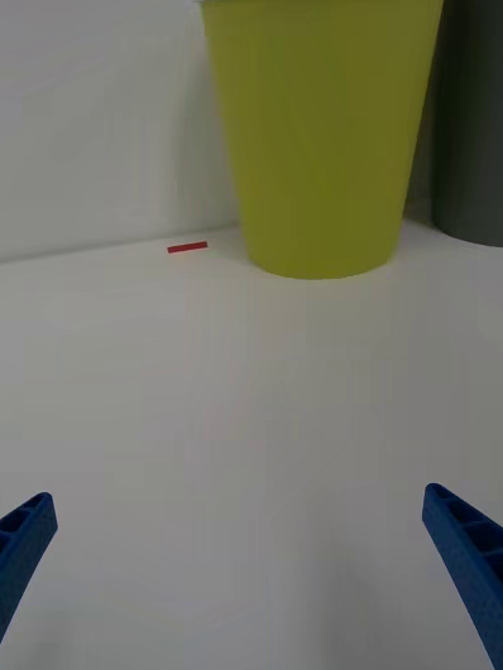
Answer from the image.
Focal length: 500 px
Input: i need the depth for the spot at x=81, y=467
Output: About 28.1 cm
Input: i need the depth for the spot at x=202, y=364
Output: About 36.6 cm
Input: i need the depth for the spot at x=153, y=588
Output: About 20.8 cm
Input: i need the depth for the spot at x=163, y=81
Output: About 51.2 cm
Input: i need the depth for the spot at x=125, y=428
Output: About 30.9 cm
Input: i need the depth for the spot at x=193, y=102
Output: About 52.7 cm
